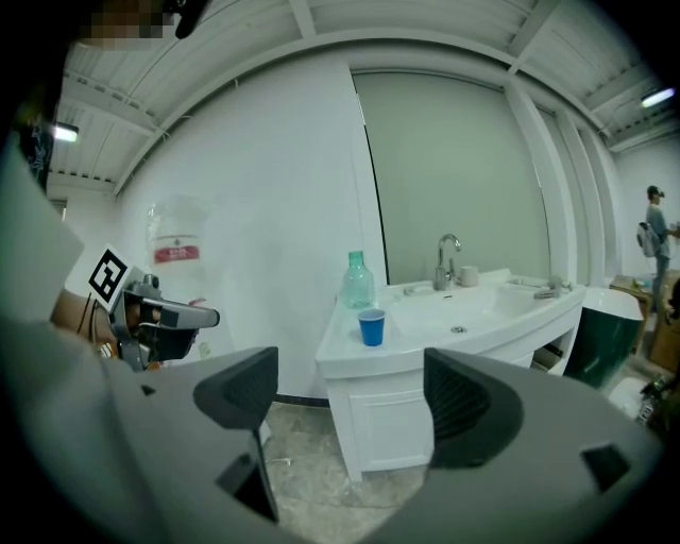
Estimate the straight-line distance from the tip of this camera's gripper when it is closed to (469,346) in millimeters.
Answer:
346

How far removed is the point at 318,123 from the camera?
75.5cm

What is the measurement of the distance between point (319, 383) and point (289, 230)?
95.7cm

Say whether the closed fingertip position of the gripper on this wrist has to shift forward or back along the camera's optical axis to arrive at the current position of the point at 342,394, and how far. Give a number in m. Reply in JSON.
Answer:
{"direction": "forward", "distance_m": 0.235}

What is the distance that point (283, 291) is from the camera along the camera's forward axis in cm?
86.8

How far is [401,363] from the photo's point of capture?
0.943 ft

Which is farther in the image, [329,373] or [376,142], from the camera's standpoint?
[376,142]

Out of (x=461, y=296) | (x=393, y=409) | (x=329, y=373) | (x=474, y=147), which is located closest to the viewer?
(x=329, y=373)

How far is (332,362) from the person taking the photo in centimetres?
29.6

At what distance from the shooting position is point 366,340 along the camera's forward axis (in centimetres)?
37.7

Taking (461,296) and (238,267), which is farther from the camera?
(238,267)

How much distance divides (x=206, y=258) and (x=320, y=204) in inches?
35.03

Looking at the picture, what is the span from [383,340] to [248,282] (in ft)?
2.81

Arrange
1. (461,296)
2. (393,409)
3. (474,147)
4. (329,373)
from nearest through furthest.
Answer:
1. (329,373)
2. (393,409)
3. (461,296)
4. (474,147)

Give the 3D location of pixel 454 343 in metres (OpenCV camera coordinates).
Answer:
(0.229, 0.153, 0.279)

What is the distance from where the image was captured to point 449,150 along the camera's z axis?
0.82 metres

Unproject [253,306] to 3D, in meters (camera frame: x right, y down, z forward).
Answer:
(-0.563, 0.224, 0.903)

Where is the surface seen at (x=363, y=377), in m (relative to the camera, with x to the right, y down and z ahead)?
(0.045, 0.248, 0.328)

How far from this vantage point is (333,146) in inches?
29.94

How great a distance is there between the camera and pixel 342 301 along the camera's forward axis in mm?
744

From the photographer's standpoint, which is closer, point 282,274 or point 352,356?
point 352,356

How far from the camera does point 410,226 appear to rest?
898 mm

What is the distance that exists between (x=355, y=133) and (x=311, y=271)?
817mm

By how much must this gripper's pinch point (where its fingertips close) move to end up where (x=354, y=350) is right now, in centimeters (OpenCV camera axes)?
(3.1, 13.8, 25.4)

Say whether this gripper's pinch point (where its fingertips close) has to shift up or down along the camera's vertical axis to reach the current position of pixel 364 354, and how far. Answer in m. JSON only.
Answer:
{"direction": "down", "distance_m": 0.115}

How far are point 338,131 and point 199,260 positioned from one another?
98.6 centimetres

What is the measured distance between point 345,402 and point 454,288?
689mm
